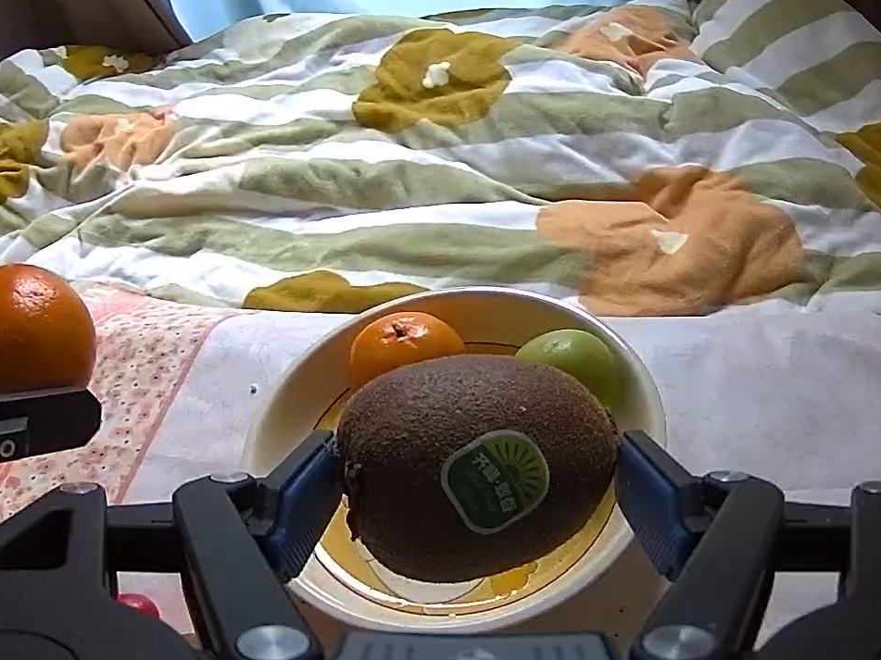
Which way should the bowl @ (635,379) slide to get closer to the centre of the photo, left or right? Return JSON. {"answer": "left"}
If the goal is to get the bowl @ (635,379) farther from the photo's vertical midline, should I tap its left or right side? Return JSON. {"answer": "left"}
